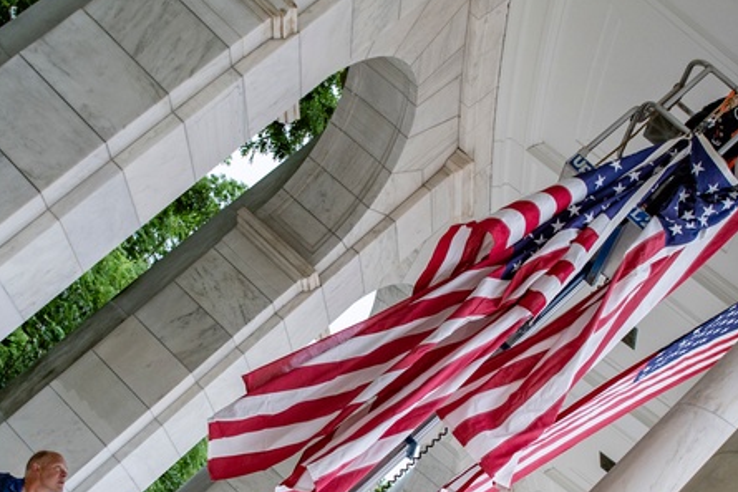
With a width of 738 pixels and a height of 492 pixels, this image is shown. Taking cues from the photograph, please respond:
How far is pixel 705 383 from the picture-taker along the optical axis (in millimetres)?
8098

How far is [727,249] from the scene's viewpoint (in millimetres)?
12279

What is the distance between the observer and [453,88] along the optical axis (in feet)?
42.8

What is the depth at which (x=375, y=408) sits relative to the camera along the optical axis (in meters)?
6.23

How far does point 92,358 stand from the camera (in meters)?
12.2

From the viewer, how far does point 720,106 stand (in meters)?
8.19

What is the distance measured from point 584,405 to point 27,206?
411cm

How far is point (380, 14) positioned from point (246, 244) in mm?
3547

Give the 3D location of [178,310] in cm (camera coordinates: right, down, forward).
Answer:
(-202, 69, 1265)

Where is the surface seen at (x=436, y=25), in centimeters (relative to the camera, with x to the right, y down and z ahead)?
(67, -215, 1188)

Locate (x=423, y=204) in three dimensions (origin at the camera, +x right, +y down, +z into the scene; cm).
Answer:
(63, -47, 1377)

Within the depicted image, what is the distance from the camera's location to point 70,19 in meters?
9.11

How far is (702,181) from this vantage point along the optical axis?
7719 millimetres

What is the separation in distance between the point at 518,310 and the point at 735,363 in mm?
2327

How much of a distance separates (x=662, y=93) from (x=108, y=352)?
6.15 m

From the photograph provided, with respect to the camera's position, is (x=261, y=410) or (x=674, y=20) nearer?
(x=261, y=410)

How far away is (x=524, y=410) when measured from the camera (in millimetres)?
6474

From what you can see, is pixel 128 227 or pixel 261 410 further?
pixel 128 227

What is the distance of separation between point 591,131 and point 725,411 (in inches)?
216

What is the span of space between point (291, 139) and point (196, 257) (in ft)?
12.9
